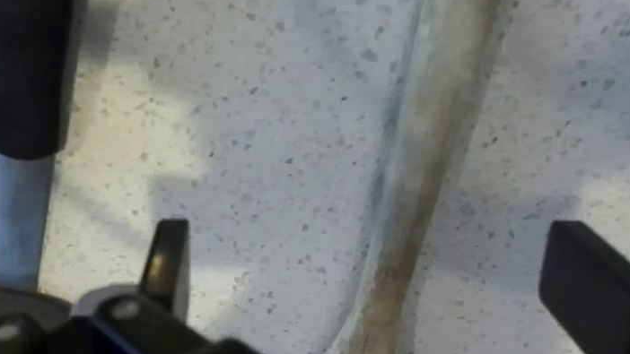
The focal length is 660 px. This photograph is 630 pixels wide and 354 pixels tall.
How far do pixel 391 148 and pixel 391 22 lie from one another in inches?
1.90

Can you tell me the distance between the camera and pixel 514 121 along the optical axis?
25.4 centimetres

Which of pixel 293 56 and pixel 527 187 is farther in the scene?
pixel 527 187

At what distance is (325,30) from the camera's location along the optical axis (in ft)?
0.741

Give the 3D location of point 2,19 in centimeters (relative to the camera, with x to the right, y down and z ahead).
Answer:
(-9.5, -4.8, 19.0)

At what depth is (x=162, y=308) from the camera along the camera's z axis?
0.118 m

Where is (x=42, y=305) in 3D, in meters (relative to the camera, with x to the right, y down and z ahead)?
(-0.113, 0.053, 0.263)

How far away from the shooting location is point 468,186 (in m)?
0.267

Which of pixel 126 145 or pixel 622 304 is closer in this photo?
pixel 622 304

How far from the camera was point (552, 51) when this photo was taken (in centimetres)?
24.2

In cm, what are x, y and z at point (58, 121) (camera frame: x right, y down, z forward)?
(-8.9, -1.9, 21.9)

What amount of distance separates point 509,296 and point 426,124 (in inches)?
4.02

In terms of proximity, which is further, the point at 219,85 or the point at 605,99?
the point at 605,99

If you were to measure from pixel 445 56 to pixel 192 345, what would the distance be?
0.520ft

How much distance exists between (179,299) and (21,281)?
0.522 ft

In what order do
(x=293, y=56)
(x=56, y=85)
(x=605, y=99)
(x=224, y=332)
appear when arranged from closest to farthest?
(x=56, y=85) → (x=293, y=56) → (x=605, y=99) → (x=224, y=332)

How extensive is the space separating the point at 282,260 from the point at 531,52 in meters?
0.123

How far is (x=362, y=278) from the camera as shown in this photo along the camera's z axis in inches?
11.05

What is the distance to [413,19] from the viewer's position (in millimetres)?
229

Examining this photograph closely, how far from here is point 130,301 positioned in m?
0.112

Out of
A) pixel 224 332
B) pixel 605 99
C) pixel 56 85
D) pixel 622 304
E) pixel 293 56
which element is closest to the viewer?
pixel 622 304

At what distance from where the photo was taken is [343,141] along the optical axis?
0.249m
